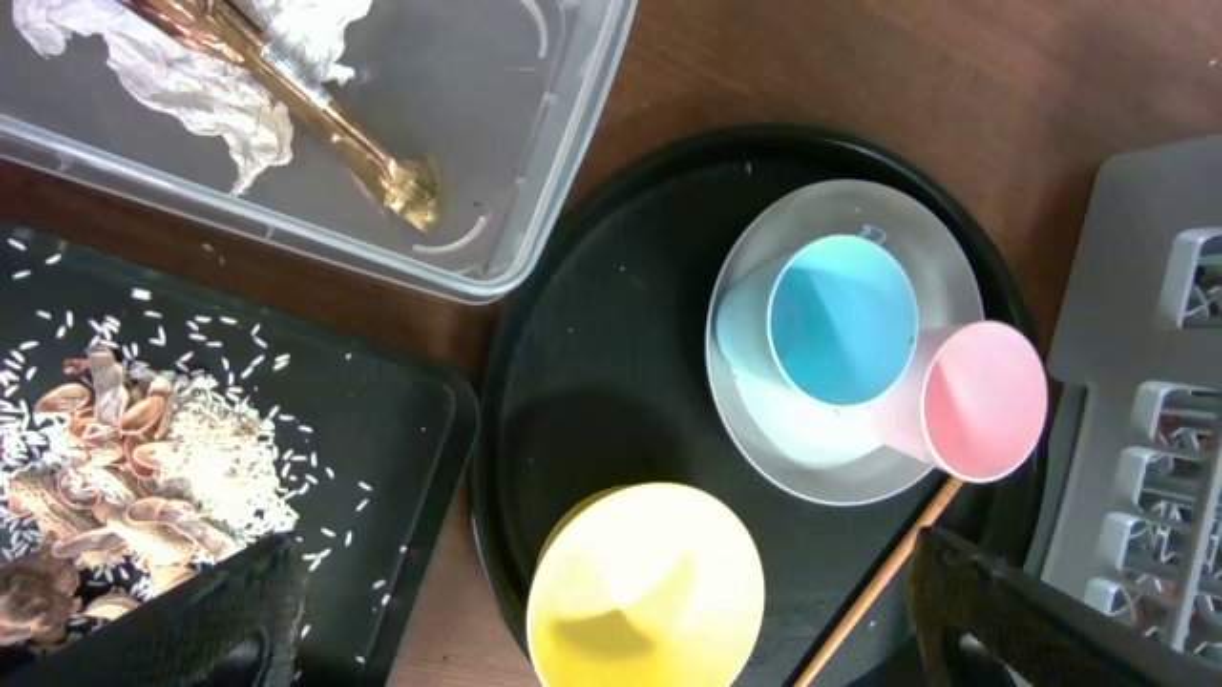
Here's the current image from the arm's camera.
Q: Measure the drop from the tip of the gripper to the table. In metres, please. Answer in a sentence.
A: To bring its tips level with the table, the hand must descend 0.235 m.
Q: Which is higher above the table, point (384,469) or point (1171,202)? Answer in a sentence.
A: The one that's higher is point (1171,202).
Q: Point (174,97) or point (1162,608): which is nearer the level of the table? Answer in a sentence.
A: The one that's lower is point (174,97).
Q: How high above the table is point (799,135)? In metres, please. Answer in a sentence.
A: Point (799,135) is 0.021 m above the table.
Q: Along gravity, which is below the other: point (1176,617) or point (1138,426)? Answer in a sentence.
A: Of point (1176,617) and point (1138,426), point (1138,426) is lower.
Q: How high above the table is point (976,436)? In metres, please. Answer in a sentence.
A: Point (976,436) is 0.085 m above the table.
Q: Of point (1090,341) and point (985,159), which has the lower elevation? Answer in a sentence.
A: The one that's lower is point (985,159).
